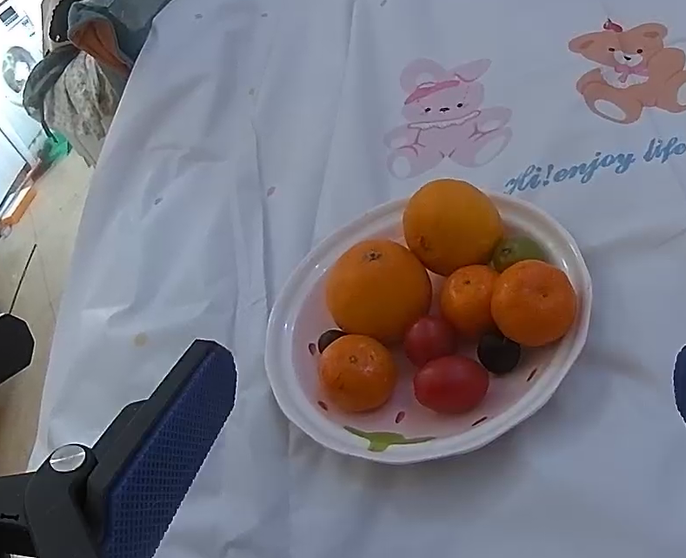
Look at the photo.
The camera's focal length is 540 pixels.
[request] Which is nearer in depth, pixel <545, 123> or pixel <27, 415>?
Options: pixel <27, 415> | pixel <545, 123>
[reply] pixel <545, 123>
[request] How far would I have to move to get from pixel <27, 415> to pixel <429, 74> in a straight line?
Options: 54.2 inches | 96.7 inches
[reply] 54.2 inches
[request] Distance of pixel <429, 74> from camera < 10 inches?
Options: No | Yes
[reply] No
